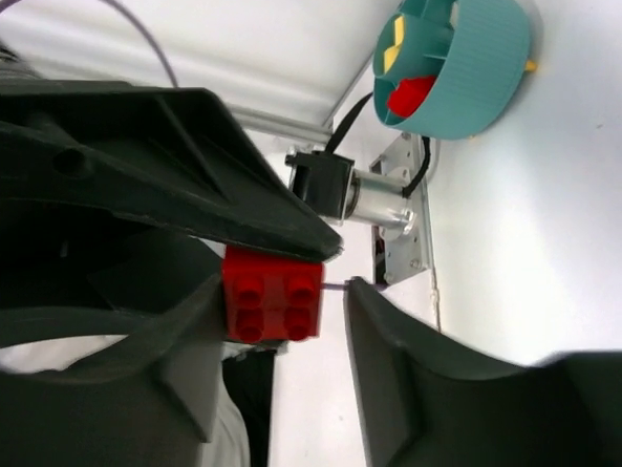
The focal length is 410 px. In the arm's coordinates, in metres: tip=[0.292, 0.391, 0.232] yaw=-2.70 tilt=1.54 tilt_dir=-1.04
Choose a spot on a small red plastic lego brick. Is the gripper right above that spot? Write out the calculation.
Small red plastic lego brick: at (273, 293)
Where the gripper would land: (286, 282)
Offset right in the image ~ 0.014 m, after correcting for the viewing angle (in raw pixels, the point is left of the landing spot)
Offset up in the image ~ -0.012 m
Image right, in the arm's axes = (cos(yaw), sin(yaw)) = (cos(-2.70), sin(-2.70)) = (-0.904, -0.427)
Image up, in the arm's axes = (-sin(yaw), cos(yaw)) = (0.427, -0.904)
Move = offset right * image right + offset up * image up = 0.014 * (-0.904, -0.427) + (-0.012) * (0.427, -0.904) = (-0.018, 0.005) m
Target = tip + move = (0.292, 0.391) + (-0.018, 0.005) = (0.274, 0.396) m
Length of the move = sqrt((-0.018)**2 + 0.005**2) = 0.019 m
Lined up (within 0.02 m)? 0.019 < 0.02, so yes
